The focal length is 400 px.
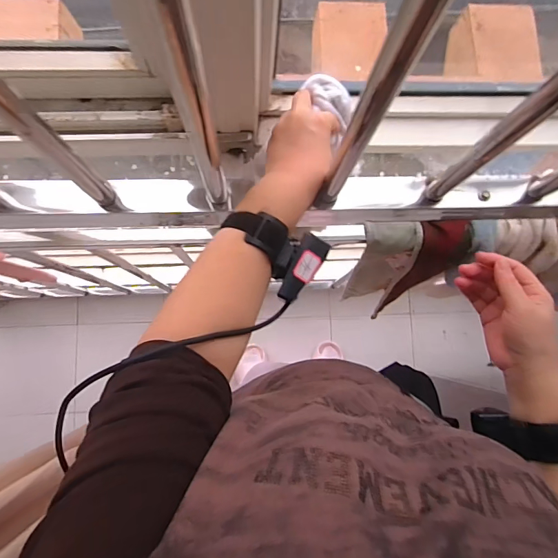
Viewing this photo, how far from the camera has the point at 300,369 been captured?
0.494m

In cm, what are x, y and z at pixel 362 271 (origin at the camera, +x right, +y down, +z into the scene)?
(16.2, -1.4, 77.9)

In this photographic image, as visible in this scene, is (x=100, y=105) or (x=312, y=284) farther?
(x=312, y=284)

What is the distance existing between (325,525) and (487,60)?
1812mm

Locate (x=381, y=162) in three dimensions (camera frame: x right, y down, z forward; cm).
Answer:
(24.2, -27.5, 94.2)

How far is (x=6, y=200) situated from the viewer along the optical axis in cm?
44.6

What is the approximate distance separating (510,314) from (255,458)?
0.310 metres

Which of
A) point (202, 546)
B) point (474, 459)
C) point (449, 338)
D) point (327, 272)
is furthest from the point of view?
point (449, 338)

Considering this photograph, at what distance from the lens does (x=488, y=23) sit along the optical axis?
1.543m

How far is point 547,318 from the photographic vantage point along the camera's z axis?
402 millimetres

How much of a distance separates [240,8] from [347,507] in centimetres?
33.3

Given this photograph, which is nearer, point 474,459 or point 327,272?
point 474,459

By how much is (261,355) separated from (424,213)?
816 millimetres

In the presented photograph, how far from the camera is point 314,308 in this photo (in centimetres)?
144.8

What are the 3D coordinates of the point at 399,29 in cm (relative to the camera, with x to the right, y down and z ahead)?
(6.3, -13.0, 20.9)

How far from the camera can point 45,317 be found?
140.1 cm

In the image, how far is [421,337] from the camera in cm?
145.7

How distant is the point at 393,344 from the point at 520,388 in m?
1.097

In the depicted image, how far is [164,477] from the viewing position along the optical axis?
0.227 metres

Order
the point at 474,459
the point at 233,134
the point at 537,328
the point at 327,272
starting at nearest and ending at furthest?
the point at 474,459 → the point at 537,328 → the point at 233,134 → the point at 327,272

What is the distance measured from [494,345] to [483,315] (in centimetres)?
4.3

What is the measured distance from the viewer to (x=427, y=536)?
0.203m

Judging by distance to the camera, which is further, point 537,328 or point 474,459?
point 537,328
